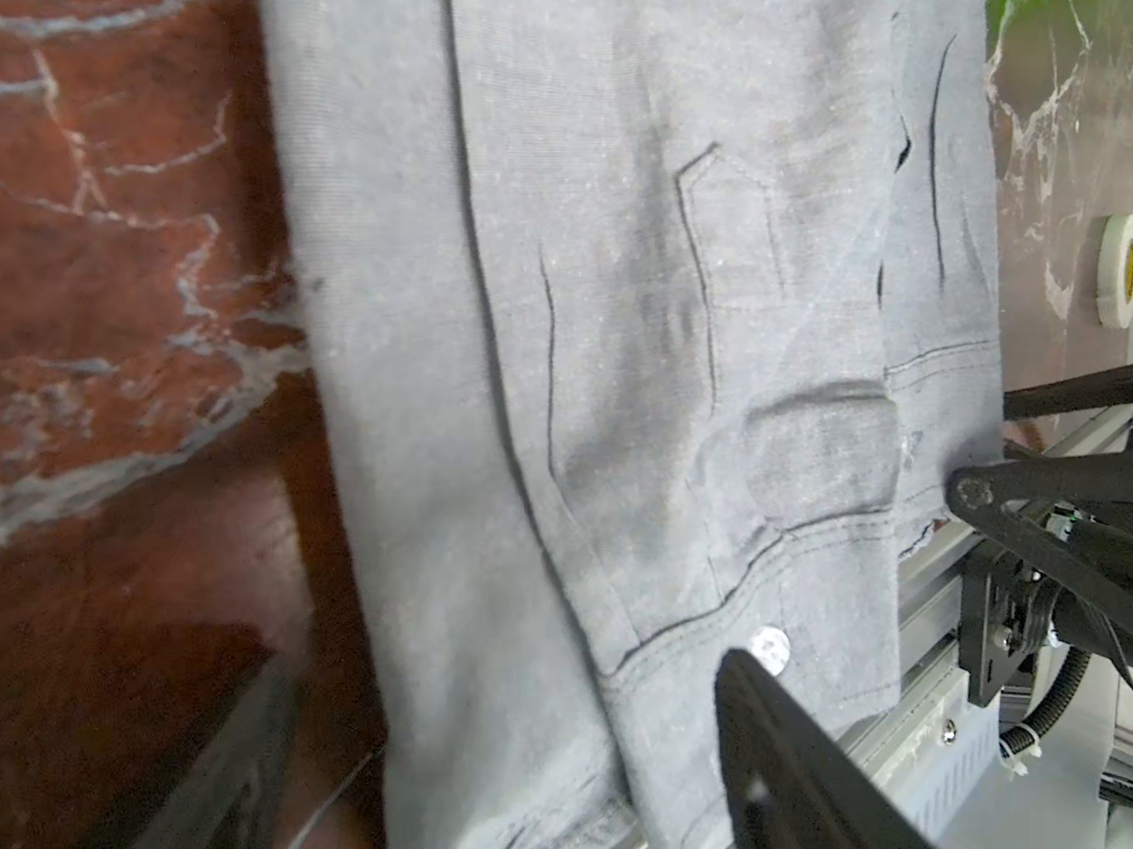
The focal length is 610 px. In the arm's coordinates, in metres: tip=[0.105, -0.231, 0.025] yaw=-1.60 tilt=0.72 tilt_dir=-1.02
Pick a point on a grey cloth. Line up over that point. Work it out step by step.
Grey cloth: at (620, 23)
Where the gripper would land: (450, 651)
Error right in the image ≈ 0.039 m
Error up in the image ≈ 0.104 m
Image right, in the arm's axes = (cos(yaw), sin(yaw)) = (cos(-1.60), sin(-1.60)) = (-0.029, -1.000)
Image up, in the arm's axes = (-sin(yaw), cos(yaw)) = (1.000, -0.029)
Move = error right × image right + error up × image up = 0.039 × (-0.029, -1.000) + 0.104 × (1.000, -0.029) = (0.103, -0.042) m
Target = tip + move = (0.105, -0.231) + (0.103, -0.042) = (0.208, -0.273) m
Length of the move = √(0.103² + (-0.042)²) = 0.111 m
Lined up before moving (within 0.02 m)? 0.111 ≥ 0.02, so no
